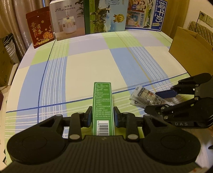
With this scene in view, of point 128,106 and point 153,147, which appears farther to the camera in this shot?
point 128,106

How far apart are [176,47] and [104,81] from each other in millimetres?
330

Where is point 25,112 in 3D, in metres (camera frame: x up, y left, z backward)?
(-0.068, 0.191, -0.181)

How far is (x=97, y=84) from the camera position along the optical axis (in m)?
0.17

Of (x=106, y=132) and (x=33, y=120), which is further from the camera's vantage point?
(x=33, y=120)

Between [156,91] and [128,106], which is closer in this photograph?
[128,106]

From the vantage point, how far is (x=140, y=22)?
0.46 m

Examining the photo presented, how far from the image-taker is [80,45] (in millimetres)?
352

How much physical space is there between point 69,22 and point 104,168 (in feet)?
1.47

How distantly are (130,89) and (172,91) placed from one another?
9.9cm

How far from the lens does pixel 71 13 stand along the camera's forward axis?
30.9cm

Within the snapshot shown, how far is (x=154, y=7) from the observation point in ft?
1.25

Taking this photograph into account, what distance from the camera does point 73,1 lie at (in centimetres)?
27.1

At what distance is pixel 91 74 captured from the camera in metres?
0.26

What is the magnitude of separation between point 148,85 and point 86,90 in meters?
0.16

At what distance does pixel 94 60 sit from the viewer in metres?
0.30

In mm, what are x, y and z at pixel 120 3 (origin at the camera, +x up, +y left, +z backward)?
(357, -71, -329)
